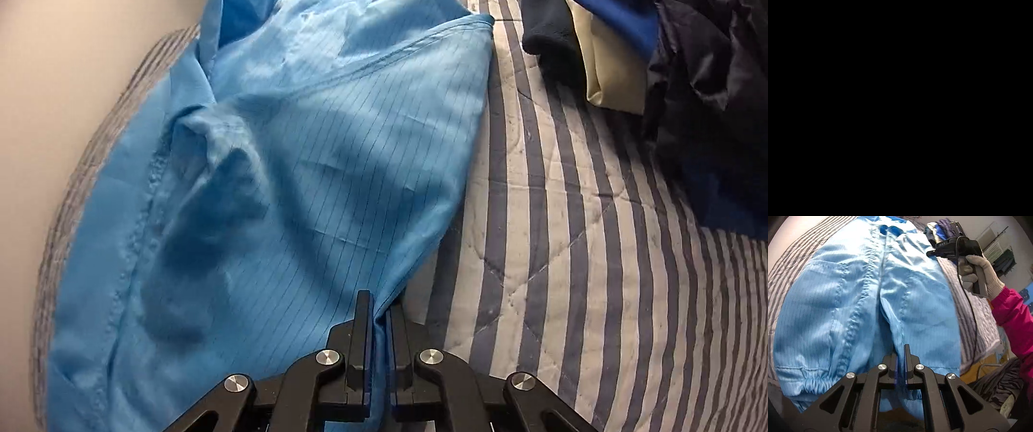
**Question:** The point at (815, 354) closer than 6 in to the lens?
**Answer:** Yep.

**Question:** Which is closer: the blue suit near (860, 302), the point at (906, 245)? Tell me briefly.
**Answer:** The blue suit near (860, 302), by the look of it.

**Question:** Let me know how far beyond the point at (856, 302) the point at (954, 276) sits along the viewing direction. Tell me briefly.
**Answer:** 8.6 in.

